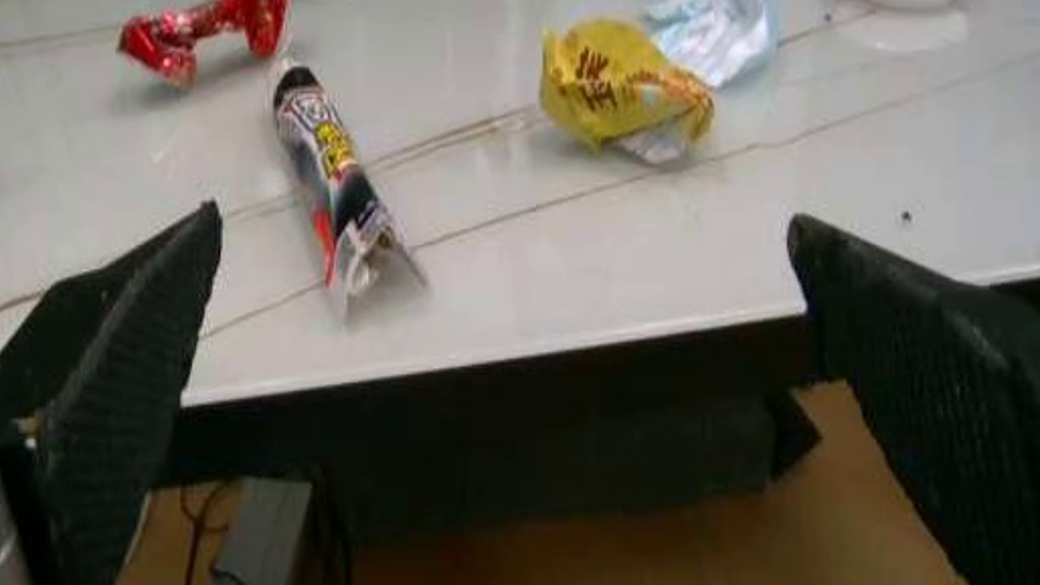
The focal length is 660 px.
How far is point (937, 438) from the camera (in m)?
0.090
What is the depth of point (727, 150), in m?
0.365
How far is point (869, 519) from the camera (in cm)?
111.9
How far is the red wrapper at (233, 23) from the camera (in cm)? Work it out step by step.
Actual size ≈ 11.0 cm
Edge pixels: (143, 62), (288, 1)
Apparent size = √((288 − 143)² + (62 − 1)²) = 157 px
Distance from the camera = focal length × actual size / apparent size = 660 × 11.0 / 157 = 46.2 cm
